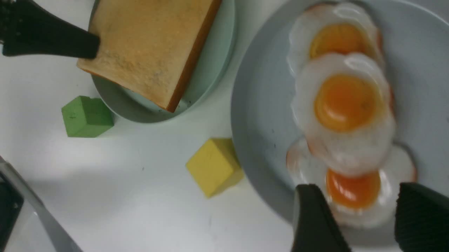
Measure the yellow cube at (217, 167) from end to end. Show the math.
True size ≈ 4.4 cm
Edges: (204, 144), (228, 187)
Size in the image = sqrt((228 - 204)^2 + (187 - 144)^2) = 49 px
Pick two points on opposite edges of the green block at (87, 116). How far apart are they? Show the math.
True size ≈ 5.1 cm
Edges: (82, 95), (92, 137)
Size in the image = sqrt((92 - 82)^2 + (137 - 95)^2) = 43 px
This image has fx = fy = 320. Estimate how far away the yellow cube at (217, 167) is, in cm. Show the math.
Depth = focal length * true size / size in the image = 320 * 4.4 / 49 = 28.7 cm
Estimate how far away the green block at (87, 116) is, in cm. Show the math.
Depth = focal length * true size / size in the image = 320 * 5.1 / 43 = 38.0 cm
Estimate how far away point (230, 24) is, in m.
0.30
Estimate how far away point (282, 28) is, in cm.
27.5
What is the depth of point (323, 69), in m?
0.25
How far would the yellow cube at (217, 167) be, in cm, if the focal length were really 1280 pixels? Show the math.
Depth = focal length * true size / size in the image = 1280 * 4.4 / 49 = 114.9 cm
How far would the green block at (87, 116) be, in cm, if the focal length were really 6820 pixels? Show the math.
Depth = focal length * true size / size in the image = 6820 * 5.1 / 43 = 808.9 cm
